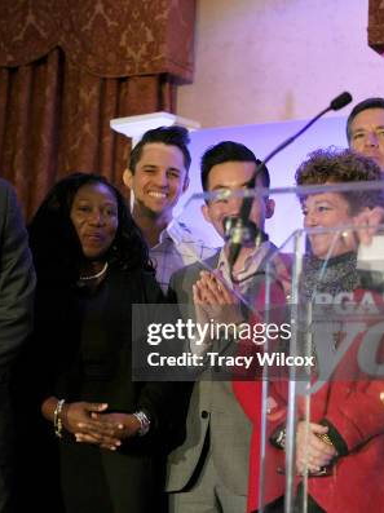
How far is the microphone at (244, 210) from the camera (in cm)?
167.0
